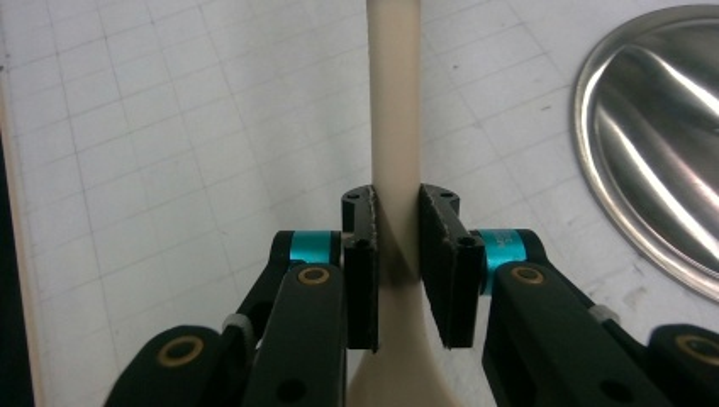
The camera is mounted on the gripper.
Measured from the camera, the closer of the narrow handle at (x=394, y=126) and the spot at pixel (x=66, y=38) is the narrow handle at (x=394, y=126).
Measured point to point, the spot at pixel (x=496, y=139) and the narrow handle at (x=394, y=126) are 7 cm apart.
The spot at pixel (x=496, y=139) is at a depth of 15 cm.
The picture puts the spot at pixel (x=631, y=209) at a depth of 14 cm.
